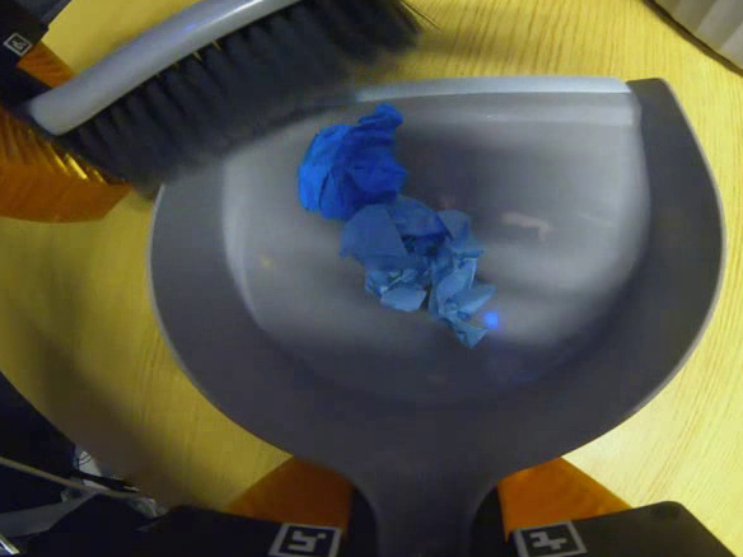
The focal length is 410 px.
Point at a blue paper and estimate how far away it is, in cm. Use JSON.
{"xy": [350, 172], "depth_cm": 14.2}
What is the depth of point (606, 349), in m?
0.12
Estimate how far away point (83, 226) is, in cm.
17.8
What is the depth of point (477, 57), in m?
0.17
